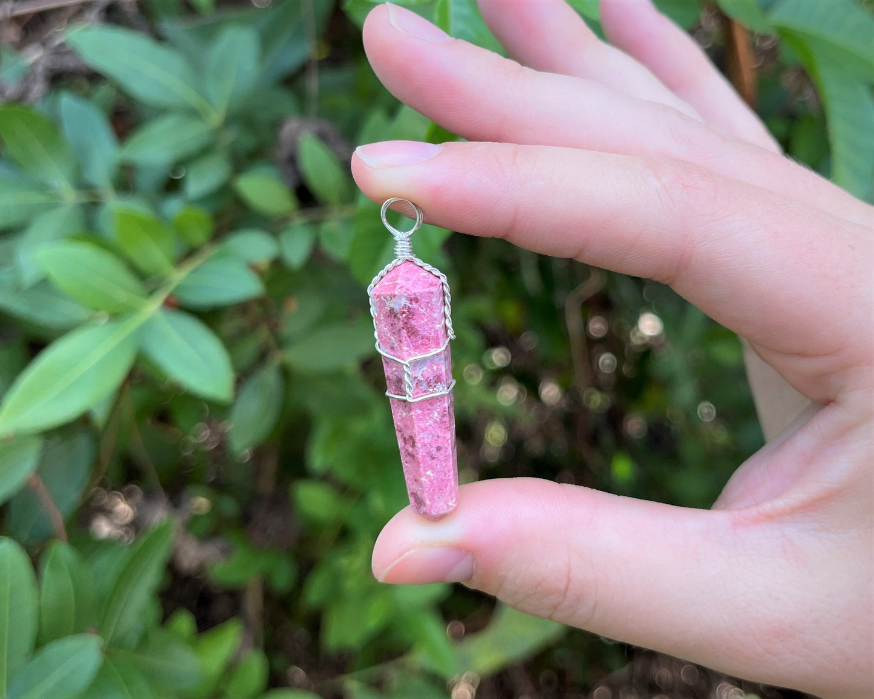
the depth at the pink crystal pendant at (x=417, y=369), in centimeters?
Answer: roughly 15.2 cm
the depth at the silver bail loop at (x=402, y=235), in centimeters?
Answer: roughly 15.3 cm
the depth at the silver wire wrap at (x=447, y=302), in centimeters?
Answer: roughly 15.6 cm
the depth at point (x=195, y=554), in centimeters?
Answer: roughly 23.1 cm
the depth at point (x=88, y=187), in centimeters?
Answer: roughly 19.3 cm
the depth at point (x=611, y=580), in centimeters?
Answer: roughly 14.3 cm
